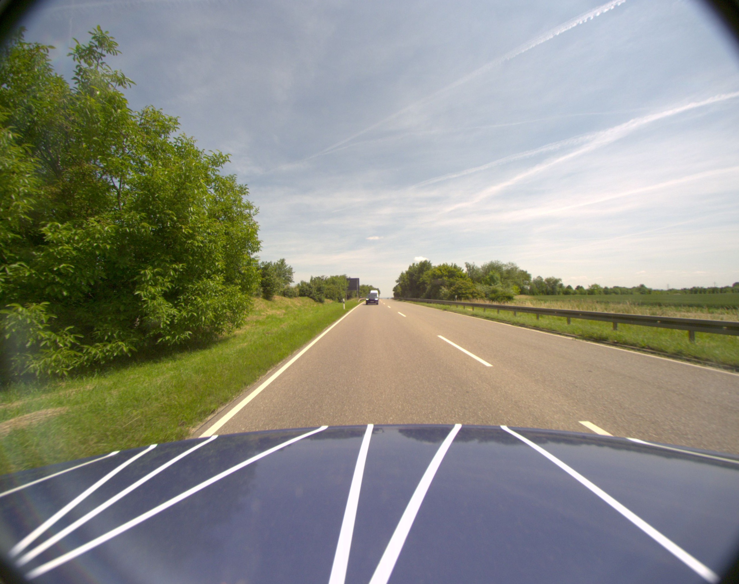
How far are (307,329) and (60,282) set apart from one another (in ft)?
23.3

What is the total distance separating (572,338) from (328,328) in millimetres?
9452

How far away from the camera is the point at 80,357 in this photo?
18.2 feet

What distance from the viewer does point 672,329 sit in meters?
6.84

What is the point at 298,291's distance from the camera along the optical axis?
3180 centimetres

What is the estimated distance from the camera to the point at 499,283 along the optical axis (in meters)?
50.5

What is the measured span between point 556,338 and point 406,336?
5.03 meters

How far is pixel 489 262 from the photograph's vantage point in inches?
2410

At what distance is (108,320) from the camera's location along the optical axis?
6040 mm

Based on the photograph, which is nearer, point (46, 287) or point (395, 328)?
point (46, 287)

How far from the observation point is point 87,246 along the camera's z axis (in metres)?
5.06

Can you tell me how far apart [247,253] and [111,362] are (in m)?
4.48

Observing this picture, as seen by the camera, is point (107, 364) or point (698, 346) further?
point (698, 346)

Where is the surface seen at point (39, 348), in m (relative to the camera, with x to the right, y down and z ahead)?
(-6.05, 0.98, 4.74)

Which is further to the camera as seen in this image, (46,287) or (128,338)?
(128,338)

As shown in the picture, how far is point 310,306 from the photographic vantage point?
30200 mm

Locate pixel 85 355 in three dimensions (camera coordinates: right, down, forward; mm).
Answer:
(-6845, 1454, 6230)

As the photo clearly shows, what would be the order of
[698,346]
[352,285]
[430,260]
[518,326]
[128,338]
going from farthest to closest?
[352,285]
[430,260]
[518,326]
[698,346]
[128,338]

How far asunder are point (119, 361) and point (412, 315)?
51.4 feet

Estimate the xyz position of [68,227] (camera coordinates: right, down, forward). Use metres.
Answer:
(-6.94, -1.54, 5.96)

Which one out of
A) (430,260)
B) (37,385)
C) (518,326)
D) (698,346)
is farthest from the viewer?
(430,260)

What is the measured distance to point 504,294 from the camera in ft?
154

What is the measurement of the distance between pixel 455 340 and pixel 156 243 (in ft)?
29.1
